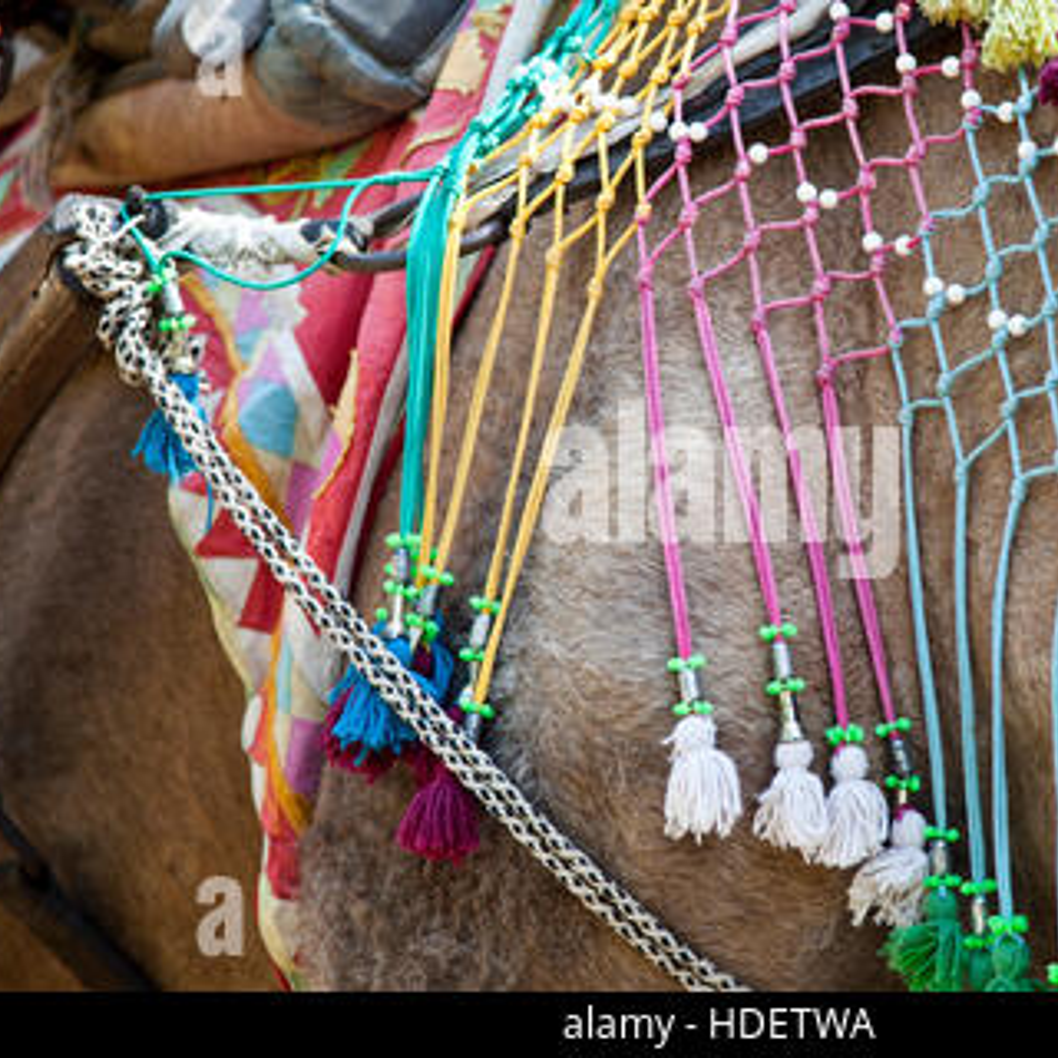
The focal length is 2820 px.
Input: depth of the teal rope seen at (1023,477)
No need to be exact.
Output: 1.6m
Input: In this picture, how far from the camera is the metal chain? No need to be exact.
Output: 1.7m
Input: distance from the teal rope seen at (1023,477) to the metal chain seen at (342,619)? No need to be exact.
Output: 0.4m
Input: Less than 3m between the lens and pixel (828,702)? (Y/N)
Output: Y
